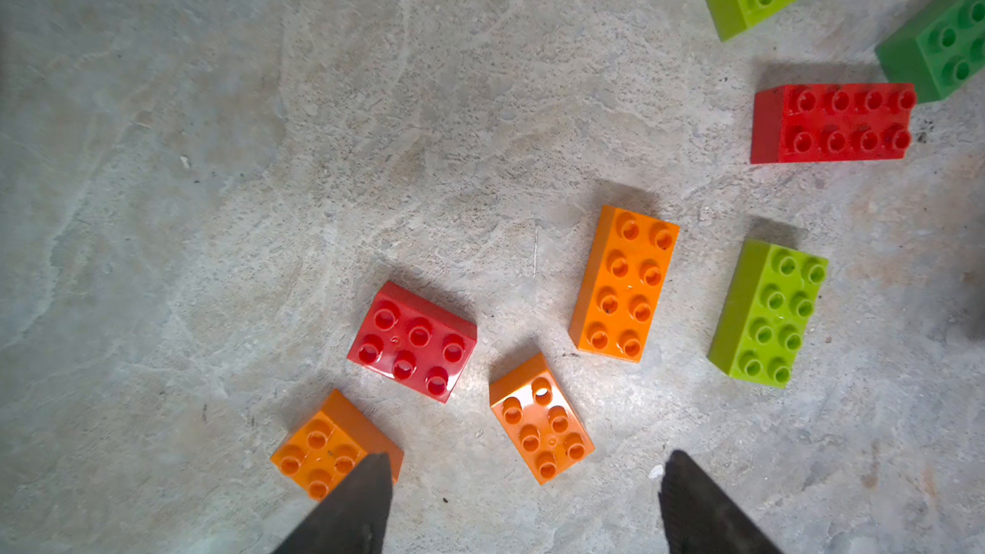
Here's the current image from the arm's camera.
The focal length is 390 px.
### Estimate the small orange brick at (x=532, y=409)'s real width, not how big it looks in the image.
roughly 0.031 meters

### Please estimate the real-world length of the small orange brick at (x=532, y=409), taking its longest visible dimension.
0.050 meters, roughly.

